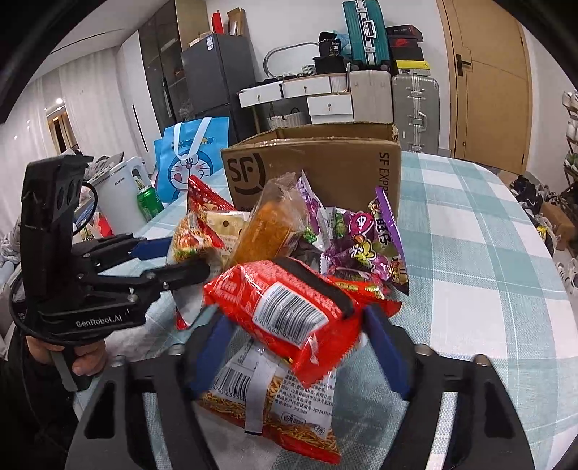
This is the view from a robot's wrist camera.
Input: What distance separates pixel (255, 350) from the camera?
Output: 4.2 in
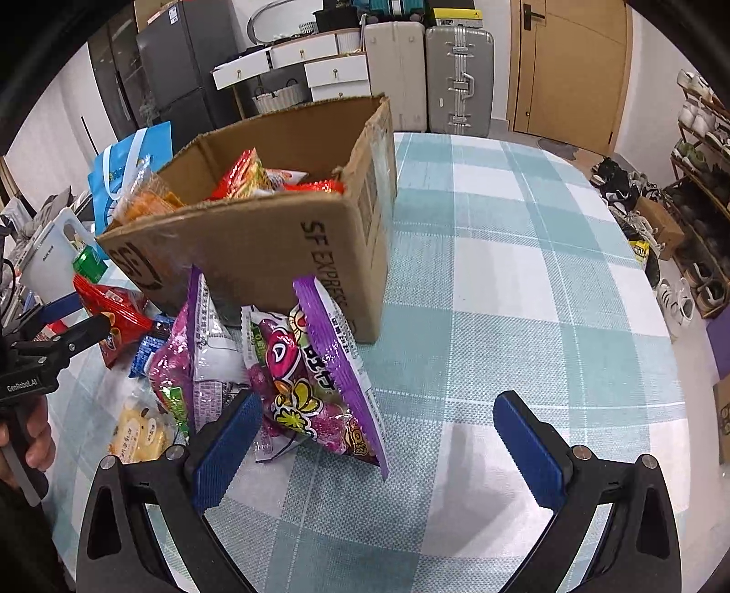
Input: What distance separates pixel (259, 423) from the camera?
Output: 4.2 in
